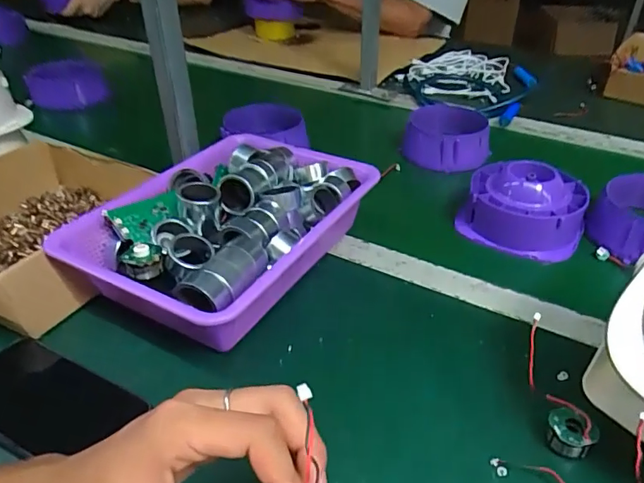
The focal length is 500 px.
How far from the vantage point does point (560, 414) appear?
34.0 cm

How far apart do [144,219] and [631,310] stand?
393 millimetres

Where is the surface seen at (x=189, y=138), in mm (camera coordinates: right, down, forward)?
(-142, -111, 553)

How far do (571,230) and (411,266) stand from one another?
0.592 feet

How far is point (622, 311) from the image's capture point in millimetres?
295

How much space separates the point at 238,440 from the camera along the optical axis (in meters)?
0.215

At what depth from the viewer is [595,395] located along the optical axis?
0.368 metres

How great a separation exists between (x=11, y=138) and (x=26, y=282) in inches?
9.28

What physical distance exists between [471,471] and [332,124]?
0.701 m

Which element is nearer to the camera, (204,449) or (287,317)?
(204,449)

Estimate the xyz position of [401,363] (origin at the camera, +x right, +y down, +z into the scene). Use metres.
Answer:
(0.068, 0.104, 0.413)

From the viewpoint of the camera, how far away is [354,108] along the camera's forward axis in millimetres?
872

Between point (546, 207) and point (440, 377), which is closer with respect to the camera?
point (440, 377)

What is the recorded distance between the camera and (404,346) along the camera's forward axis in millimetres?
427

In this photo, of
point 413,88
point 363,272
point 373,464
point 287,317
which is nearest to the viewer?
point 373,464

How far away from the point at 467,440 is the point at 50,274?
359 millimetres

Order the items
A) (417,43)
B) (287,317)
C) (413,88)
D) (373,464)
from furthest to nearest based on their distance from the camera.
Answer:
(417,43) → (413,88) → (287,317) → (373,464)

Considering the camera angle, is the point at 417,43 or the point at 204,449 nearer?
the point at 204,449

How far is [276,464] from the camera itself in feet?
0.703

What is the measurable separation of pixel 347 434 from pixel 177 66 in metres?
0.366

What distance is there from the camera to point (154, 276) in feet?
1.404

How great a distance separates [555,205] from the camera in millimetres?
533

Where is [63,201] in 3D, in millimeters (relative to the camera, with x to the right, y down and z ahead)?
(-284, -42, 569)
